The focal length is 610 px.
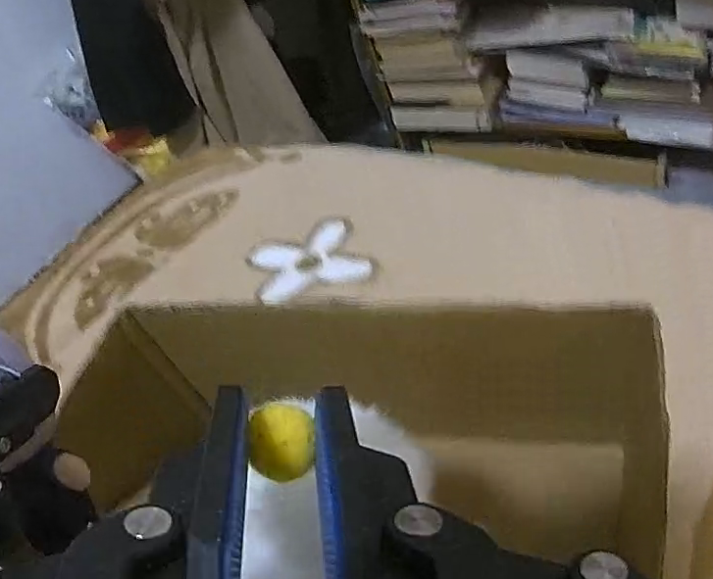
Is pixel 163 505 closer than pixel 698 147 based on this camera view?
Yes

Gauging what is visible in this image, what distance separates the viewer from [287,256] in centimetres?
46.5

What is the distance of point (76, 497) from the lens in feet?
0.60

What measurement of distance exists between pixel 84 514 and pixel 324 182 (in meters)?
0.39

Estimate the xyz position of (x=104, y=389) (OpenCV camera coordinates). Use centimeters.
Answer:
(-12.0, 5.0, 27.1)

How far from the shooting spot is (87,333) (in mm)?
464

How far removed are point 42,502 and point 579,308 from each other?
20.1cm

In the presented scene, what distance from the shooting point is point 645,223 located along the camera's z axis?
391mm

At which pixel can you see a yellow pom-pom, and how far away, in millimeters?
[284, 434], 122 millimeters

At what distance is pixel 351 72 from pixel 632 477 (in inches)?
43.81

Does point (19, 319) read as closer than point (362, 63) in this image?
Yes

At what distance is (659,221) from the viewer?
38.8cm

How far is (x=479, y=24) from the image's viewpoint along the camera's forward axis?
3.276 ft

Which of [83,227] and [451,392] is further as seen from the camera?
[83,227]

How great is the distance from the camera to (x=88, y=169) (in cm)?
128.0

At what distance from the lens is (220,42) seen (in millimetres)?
1089

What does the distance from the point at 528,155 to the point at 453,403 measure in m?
0.92

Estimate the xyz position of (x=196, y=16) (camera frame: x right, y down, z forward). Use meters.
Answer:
(-0.297, -0.525, 1.048)
